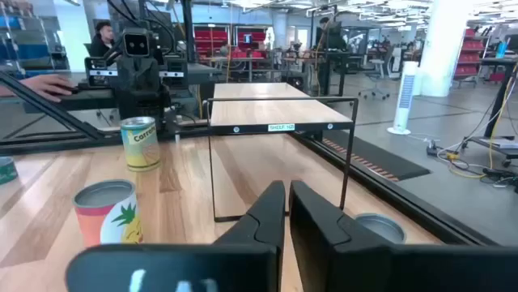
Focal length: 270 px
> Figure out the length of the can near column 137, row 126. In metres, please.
Approximately 0.11 meters.
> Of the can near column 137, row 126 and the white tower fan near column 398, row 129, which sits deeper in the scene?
The white tower fan is farther.
